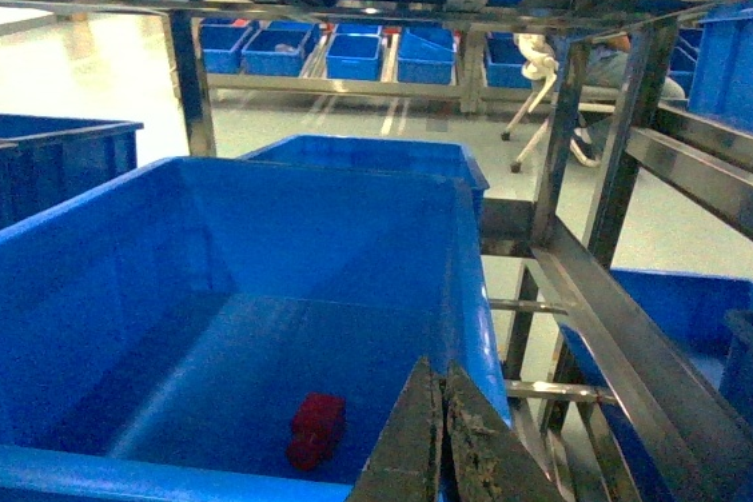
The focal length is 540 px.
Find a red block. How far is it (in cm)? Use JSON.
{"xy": [314, 429], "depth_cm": 39.6}
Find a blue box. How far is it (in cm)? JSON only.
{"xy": [151, 482], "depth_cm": 17.1}
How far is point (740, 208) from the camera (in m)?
0.555
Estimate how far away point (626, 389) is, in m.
0.553
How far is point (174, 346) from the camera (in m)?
0.535
